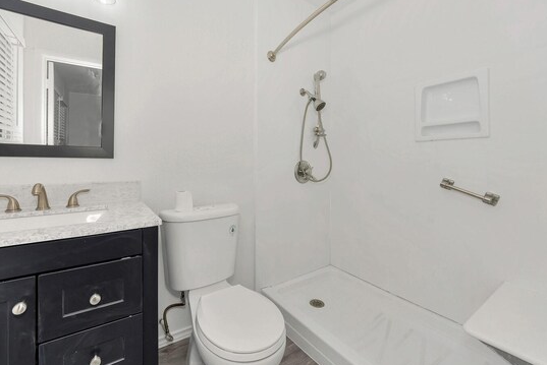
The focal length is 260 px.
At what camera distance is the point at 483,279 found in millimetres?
1537

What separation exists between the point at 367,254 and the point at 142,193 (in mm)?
1690

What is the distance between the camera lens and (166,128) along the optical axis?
1.46 m

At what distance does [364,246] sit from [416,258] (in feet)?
1.25

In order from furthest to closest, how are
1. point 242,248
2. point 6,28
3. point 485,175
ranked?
1. point 242,248
2. point 485,175
3. point 6,28

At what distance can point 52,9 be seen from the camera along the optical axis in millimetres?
1113

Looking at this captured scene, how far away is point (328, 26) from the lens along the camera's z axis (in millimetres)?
2194

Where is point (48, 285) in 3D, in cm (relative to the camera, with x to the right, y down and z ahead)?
(-71, 32, 78)

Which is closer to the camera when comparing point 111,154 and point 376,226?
point 111,154

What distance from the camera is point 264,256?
1918 millimetres

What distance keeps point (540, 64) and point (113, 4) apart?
214 centimetres

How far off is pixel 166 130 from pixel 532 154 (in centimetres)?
191

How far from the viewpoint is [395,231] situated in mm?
1905

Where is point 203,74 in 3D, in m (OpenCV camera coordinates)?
(-0.45, -0.68, 1.57)

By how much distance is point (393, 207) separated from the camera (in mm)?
1911

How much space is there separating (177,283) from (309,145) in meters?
1.39

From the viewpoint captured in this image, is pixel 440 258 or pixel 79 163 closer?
pixel 79 163

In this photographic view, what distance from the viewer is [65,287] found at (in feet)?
2.66

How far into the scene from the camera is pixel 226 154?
5.58ft

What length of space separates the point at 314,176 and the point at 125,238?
1.56 metres

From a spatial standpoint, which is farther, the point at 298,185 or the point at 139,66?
the point at 298,185

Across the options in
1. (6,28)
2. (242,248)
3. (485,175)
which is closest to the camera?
(6,28)

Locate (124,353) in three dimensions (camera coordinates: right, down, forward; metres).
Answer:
(-0.55, 0.63, 0.94)
